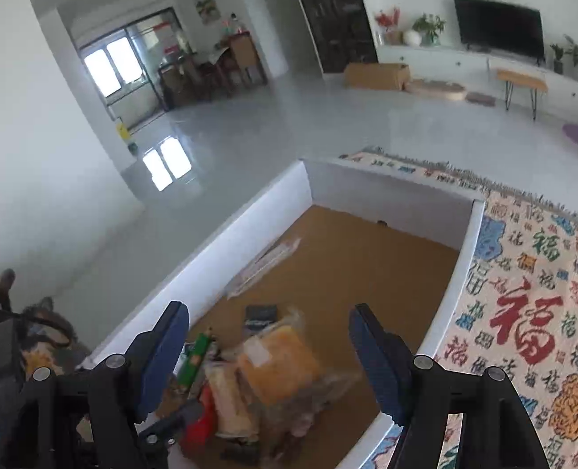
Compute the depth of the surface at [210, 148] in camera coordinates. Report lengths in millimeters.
2351 mm
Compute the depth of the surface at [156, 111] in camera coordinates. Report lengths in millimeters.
4365 mm
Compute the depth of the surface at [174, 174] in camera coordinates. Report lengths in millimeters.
2181 mm
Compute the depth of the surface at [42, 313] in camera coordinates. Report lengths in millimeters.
640 mm
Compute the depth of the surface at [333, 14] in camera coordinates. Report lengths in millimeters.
2301 mm
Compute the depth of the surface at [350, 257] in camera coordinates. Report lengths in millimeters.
408 mm
